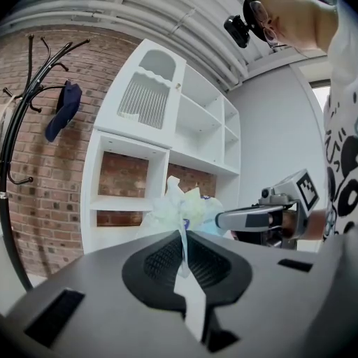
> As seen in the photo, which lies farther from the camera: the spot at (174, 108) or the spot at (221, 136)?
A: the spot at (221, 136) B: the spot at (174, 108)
A: the spot at (221, 136)
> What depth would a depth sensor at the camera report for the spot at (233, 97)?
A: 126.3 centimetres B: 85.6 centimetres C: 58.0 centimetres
A: 126.3 centimetres
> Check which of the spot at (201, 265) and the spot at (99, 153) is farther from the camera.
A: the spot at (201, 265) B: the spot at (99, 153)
B: the spot at (99, 153)
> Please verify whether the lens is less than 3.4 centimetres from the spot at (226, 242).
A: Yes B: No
B: No
